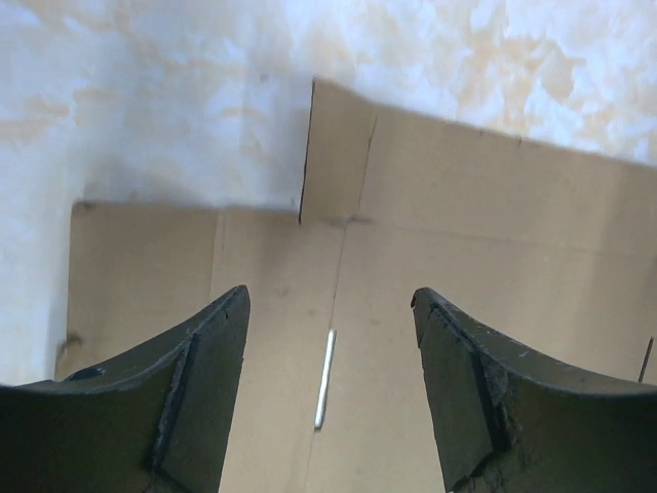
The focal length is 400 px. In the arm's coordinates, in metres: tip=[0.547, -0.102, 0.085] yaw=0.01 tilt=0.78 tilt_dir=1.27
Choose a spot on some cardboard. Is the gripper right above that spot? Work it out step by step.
Cardboard: at (431, 247)
Spot straight below the gripper: (303, 269)
Error right in the picture ≈ 0.074 m
Error up in the picture ≈ 0.008 m
Picture right, in the arm's axes = (cos(yaw), sin(yaw)) = (cos(0.01), sin(0.01)) = (1.000, 0.010)
Picture up, in the arm's axes = (-sin(yaw), cos(yaw)) = (-0.010, 1.000)
Move = error right * picture right + error up * picture up = 0.074 * (1.000, 0.010) + 0.008 * (-0.010, 1.000) = (0.074, 0.009) m
New position = tip + move = (0.547, -0.102) + (0.074, 0.009) = (0.621, -0.093) m
Distance to move = sqrt(0.074^2 + 0.009^2) = 0.075 m
Lined up (within 0.02 m)? 0.075 >= 0.02, so no
